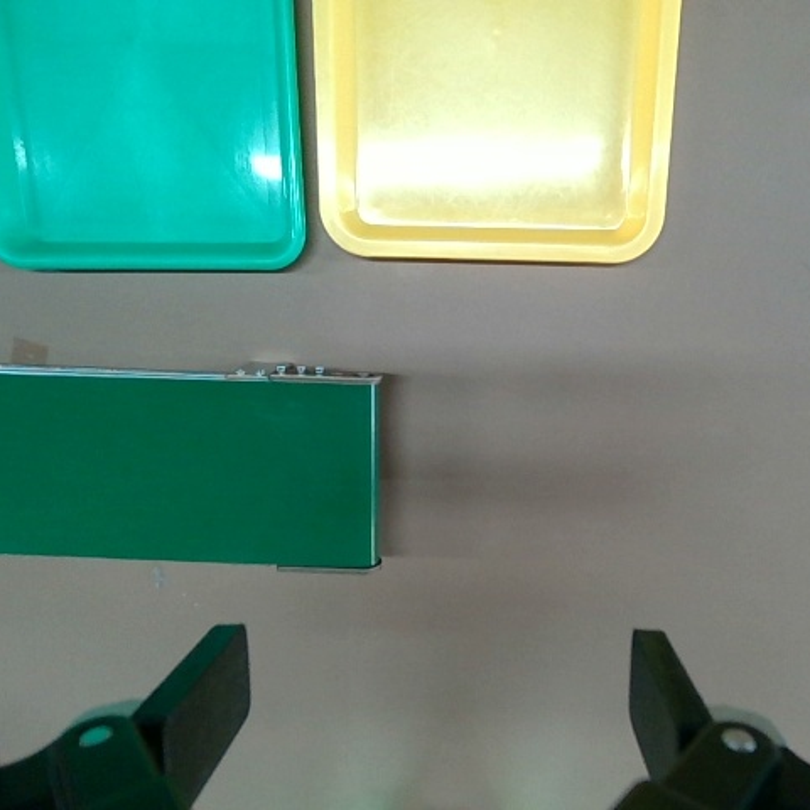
whats the distance gripper tips -> the yellow tray at (493,127) -> approximately 44.6 cm
